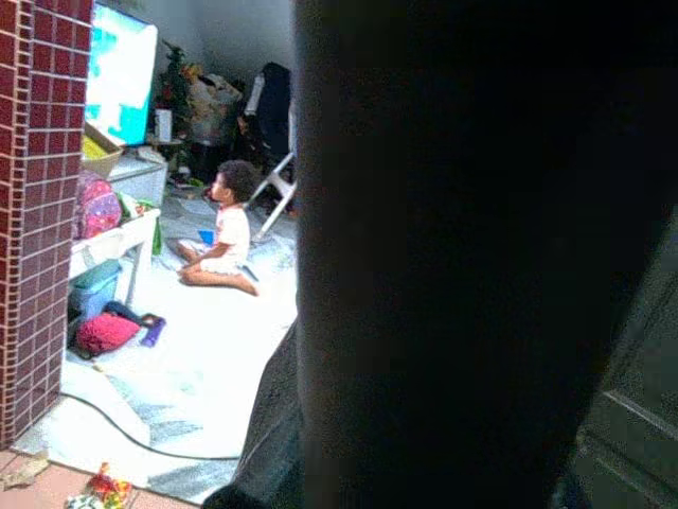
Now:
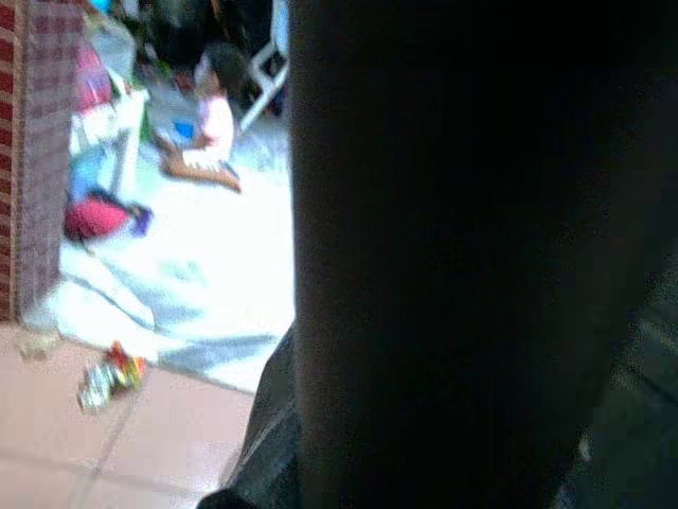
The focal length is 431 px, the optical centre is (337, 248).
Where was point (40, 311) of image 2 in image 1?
[34, 433]
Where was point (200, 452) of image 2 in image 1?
out of view
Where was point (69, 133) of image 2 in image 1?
[69, 258]
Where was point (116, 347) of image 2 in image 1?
[103, 470]
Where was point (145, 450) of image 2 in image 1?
out of view
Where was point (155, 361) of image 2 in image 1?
[143, 483]
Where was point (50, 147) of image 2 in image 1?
[47, 274]
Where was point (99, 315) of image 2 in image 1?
[93, 435]
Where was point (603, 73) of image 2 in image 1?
out of view
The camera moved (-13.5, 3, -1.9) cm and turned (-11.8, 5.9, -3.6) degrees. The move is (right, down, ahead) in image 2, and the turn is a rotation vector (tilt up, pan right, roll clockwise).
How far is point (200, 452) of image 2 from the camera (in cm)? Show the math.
In image 1: out of view, so can't triangulate
Depth ≈ 90.4 cm
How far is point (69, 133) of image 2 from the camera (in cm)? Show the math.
In image 1: (69, 258)
Lens distortion: small
With the camera's turn undone = (69, 258) rotated by (11.8, -5.9, 3.6) degrees = (-1, 145)
Disparity in x = -1 − 69 = -70 px
Pixels from centre = -1 − 337 = -338 px
Depth = (focal length × move right − pixels from centre × move ahead) / disparity = (431 × (-13.5) − (-338) × (-1.9)) / (-70) = (-5818.5 − 642.2) / (-70) = -6460.7 / (-70) = 92.3 cm
